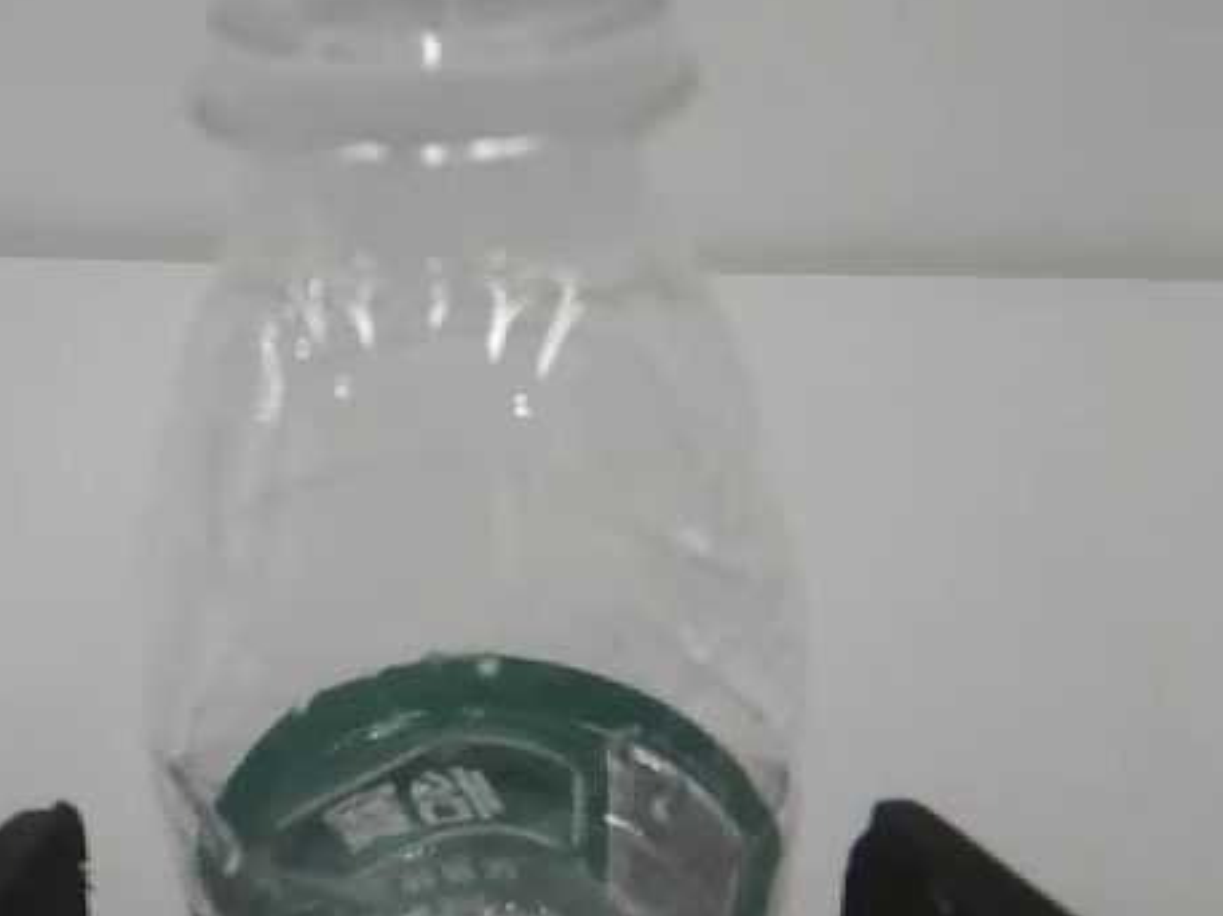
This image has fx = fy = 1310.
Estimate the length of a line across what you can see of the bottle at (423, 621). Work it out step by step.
Actual span: about 13.9 cm
Edges: (159, 621), (798, 621)
Span in the image = 798 - 159 = 639 px
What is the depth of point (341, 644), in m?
0.28
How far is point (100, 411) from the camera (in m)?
0.37
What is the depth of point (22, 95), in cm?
43.8
